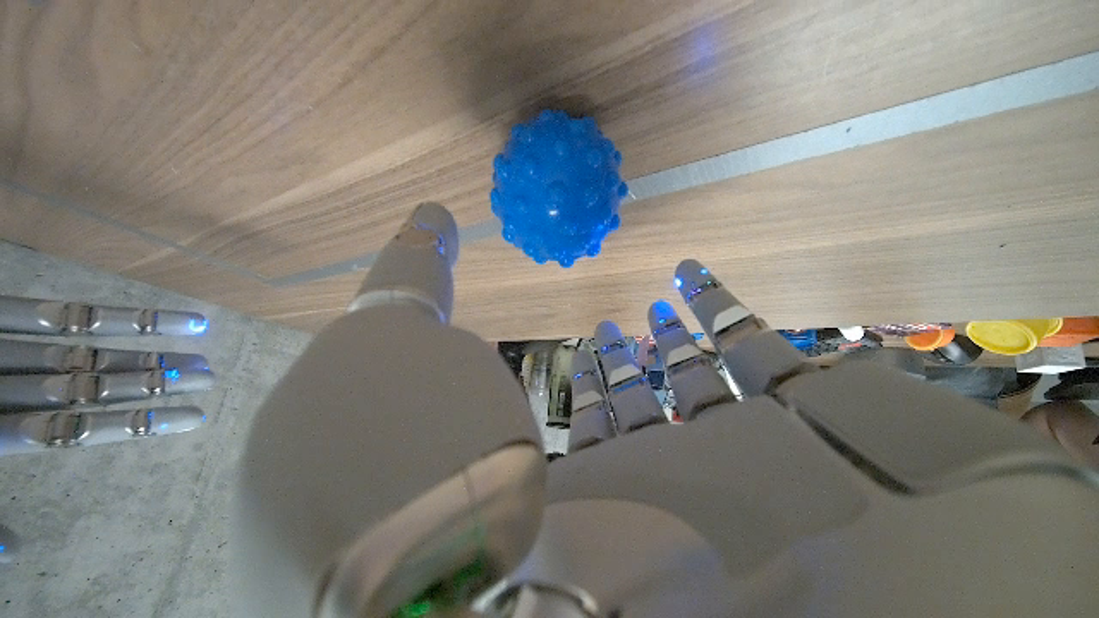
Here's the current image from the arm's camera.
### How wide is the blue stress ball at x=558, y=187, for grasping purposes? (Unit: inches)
2 in

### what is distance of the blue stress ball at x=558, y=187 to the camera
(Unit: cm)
16 cm

